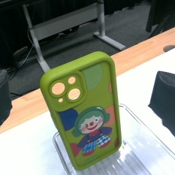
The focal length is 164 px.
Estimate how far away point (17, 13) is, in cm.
162.8
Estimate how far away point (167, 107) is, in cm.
8.5
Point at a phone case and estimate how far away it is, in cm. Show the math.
Position in the image: (83, 107)
Edges: (55, 124), (117, 99)
Size in the image = √((117 - 55)² + (124 - 99)²) = 67 px
Actual size ≈ 7.4 cm
Depth = focal length · actual size / size in the image = 164 · 7.4 / 67 = 18.1 cm
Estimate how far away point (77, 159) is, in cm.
21.1
